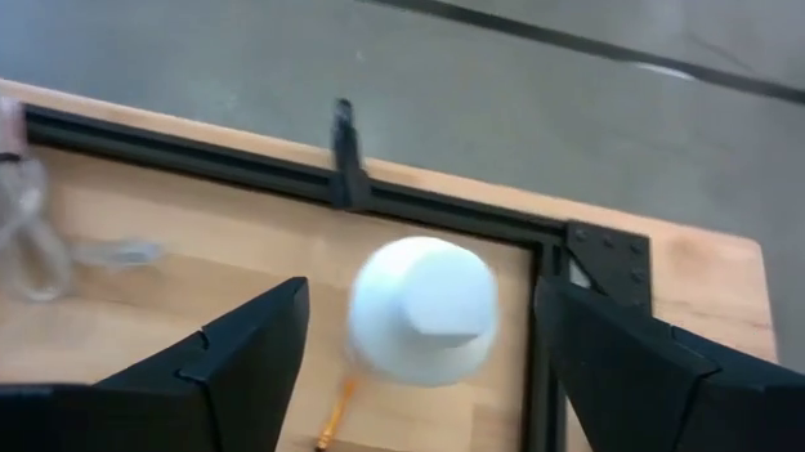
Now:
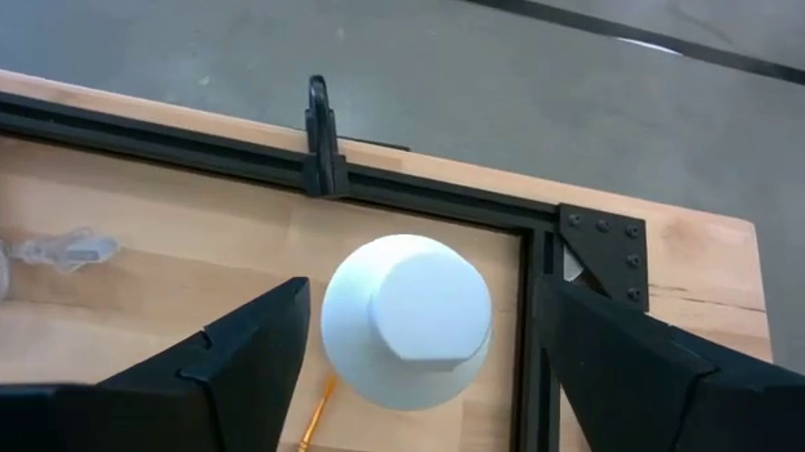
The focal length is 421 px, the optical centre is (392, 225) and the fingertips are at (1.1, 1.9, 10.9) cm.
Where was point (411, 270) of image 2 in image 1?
[429, 265]
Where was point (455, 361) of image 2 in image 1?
[465, 336]
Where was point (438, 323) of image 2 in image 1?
[454, 306]
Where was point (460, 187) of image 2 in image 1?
[474, 203]
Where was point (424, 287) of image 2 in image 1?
[443, 276]
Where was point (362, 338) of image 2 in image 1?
[389, 319]
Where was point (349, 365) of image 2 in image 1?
[377, 346]
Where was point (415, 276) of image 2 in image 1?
[433, 269]
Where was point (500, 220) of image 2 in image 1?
[511, 234]
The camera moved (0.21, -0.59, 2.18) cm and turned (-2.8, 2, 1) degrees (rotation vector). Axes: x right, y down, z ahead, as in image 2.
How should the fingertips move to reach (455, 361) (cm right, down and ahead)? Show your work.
Same point in image 1: (465, 336)
Lens distortion: small
Corrected for the turn = (465, 336) rotated by (2.8, -2, -1) degrees = (451, 313)
Disparity in y = 313 - 361 = -48 px
Pixels from centre = 313 - 225 = 88 px
Depth = (focal length * move down - pixels from centre * move ahead) / disparity = (421 * (-0.59) - 88 * 2.18) / (-48) = (-248.39 - 191.84) / (-48) = -440.23 / (-48) = 9.2 cm
Right of the camera = (x - centre x) * depth / focal length = (455 - 392) * 9.2 / 421 = 1.4 cm
Down from the camera = (y - centre y) * depth / focal length = (361 - 225) * 9.2 / 421 = 3.0 cm
From the fingertips = (right, down, depth) - fingertips = (1.4, 3.0, 9.2) - (1.1, 1.9, 10.9) = (0.3, 1.1, -1.7) cm
Between the fingers? yes
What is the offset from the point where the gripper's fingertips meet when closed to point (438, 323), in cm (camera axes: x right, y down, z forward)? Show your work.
Same point in image 1: (454, 306)
Lens distortion: small
Corrected for the turn = (454, 306) rotated by (2.8, -2, -1) degrees = (440, 284)
Disparity in y = 284 - 323 = -39 px
Pixels from centre = 284 - 225 = 59 px
Depth = (focal length * move down - pixels from centre * move ahead) / disparity = (421 * (-0.59) - 59 * 2.18) / (-39) = (-248.39 - 128.62) / (-39) = -377.01 / (-39) = 9.7 cm
Right of the camera = (x - centre x) * depth / focal length = (438 - 392) * 9.7 / 421 = 1.1 cm
Down from the camera = (y - centre y) * depth / focal length = (323 - 225) * 9.7 / 421 = 2.3 cm
From the fingertips = (right, down, depth) - fingertips = (1.1, 2.3, 9.7) - (1.1, 1.9, 10.9) = (0.0, 0.4, -1.2) cm
Between the fingers? yes
